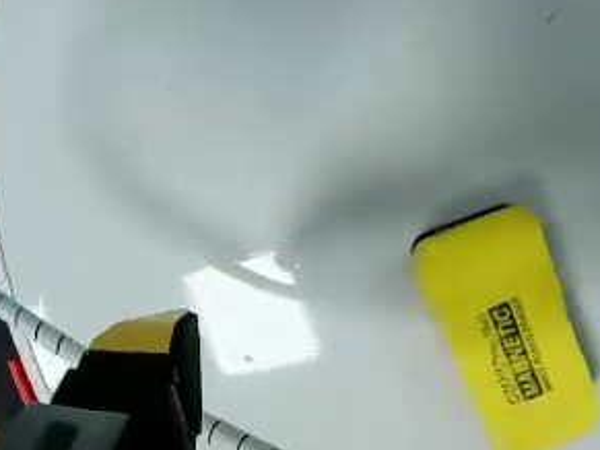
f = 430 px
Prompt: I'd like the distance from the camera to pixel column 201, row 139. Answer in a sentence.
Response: I'd say 19.0 cm.

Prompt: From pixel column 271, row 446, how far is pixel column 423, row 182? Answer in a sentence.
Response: I get 15.2 cm.

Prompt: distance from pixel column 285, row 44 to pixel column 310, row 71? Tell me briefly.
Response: Around 1.7 cm.

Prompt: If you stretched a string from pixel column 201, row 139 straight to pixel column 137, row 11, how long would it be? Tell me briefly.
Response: Roughly 7.7 cm.

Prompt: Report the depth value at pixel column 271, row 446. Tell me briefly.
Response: 20.3 cm or so.

